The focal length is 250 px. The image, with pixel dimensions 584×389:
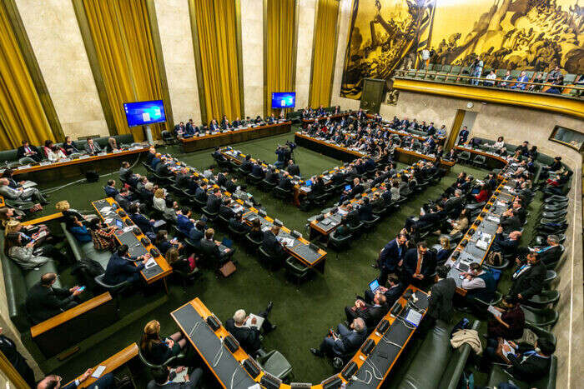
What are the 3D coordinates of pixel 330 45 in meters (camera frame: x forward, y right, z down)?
(19.88, 3.04, -11.71)

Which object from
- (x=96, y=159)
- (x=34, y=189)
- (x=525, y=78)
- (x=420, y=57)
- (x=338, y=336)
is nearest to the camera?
(x=338, y=336)

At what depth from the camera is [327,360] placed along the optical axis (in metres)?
4.45

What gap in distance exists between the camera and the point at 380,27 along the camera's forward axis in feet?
58.0

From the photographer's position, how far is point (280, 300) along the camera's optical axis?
5492 millimetres

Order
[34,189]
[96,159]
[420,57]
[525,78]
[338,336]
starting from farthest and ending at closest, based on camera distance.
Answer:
[420,57]
[525,78]
[96,159]
[34,189]
[338,336]

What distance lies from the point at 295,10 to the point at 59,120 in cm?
1476

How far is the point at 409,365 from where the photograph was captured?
171 inches

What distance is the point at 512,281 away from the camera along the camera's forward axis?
6.05 meters

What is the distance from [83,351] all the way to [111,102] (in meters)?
10.9

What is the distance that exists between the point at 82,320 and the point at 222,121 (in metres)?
11.7

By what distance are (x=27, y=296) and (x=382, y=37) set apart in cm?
2150

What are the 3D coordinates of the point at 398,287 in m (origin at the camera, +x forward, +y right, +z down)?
(4.66, 1.96, 1.72)

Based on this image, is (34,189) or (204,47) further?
(204,47)

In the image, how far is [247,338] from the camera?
3.80 m

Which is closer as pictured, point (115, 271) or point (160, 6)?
point (115, 271)

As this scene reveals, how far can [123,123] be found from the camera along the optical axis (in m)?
12.1

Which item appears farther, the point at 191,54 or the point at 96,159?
the point at 191,54

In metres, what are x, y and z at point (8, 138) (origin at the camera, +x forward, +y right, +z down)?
(9.69, -10.83, -2.14)

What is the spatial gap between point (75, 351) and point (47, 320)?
77 cm

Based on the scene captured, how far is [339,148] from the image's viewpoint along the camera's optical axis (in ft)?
41.4

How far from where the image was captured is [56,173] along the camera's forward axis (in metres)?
9.23

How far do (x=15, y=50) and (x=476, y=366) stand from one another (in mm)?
16037
